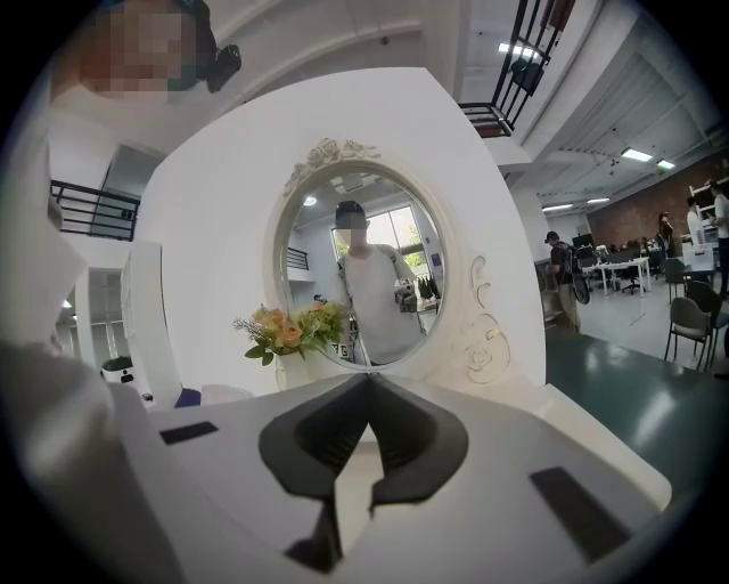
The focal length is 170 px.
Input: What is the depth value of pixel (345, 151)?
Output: 15.3in.
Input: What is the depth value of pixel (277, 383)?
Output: 18.6in.
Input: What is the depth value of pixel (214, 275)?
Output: 21.8in.
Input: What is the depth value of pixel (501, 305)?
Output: 13.3in.
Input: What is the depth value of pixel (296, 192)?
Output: 17.4in.
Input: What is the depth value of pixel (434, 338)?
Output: 14.6in.
